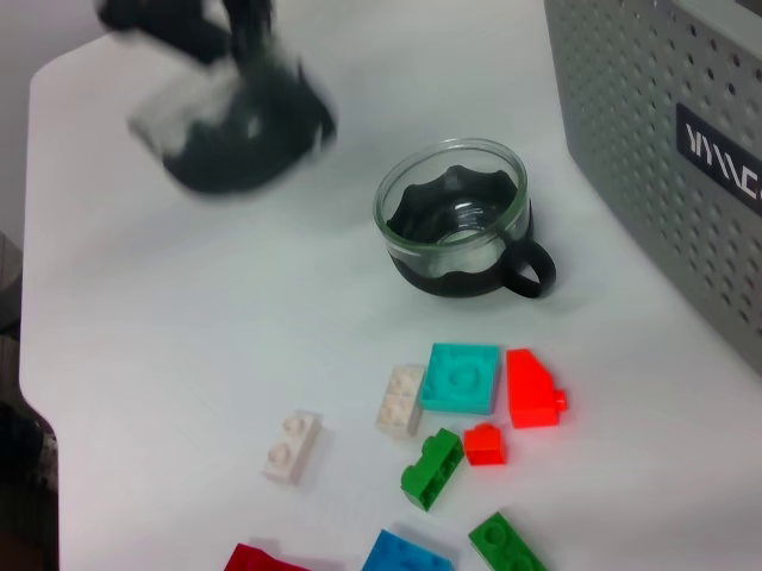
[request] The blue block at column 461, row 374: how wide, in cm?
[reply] Approximately 3.2 cm.
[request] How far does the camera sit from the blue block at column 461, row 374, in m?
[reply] Its depth is about 0.324 m.
